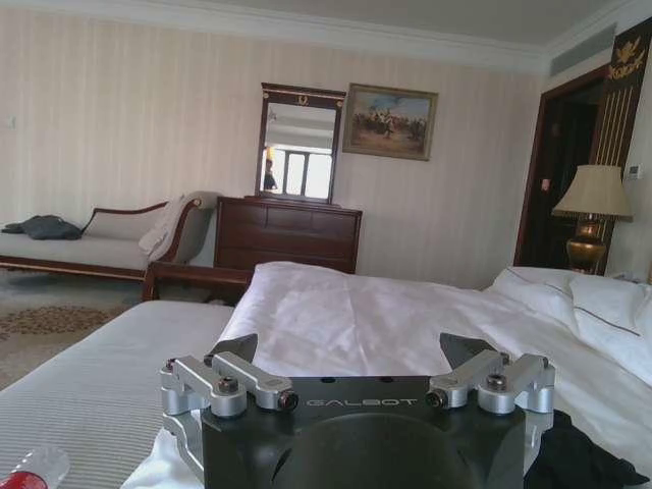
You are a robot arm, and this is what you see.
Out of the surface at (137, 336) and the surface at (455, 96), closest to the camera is the surface at (137, 336).
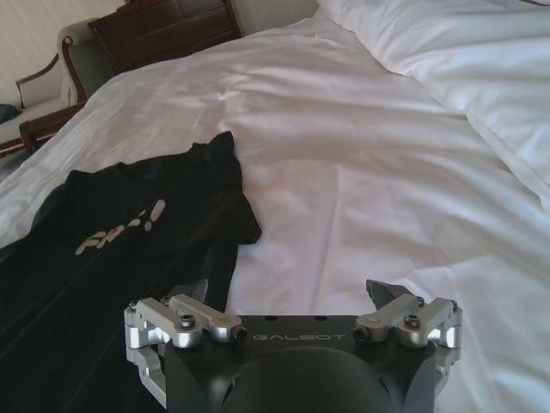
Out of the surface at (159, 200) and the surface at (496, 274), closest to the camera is the surface at (496, 274).
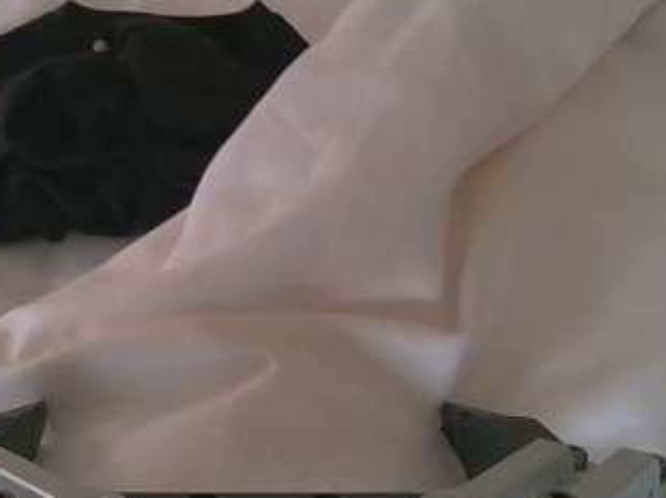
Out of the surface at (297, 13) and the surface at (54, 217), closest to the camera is the surface at (54, 217).
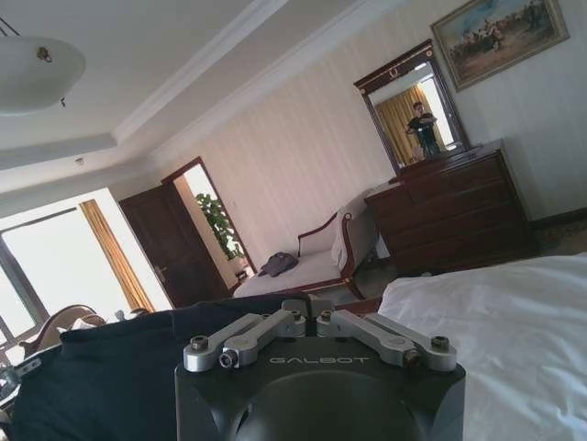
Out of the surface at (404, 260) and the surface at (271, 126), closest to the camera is the surface at (404, 260).
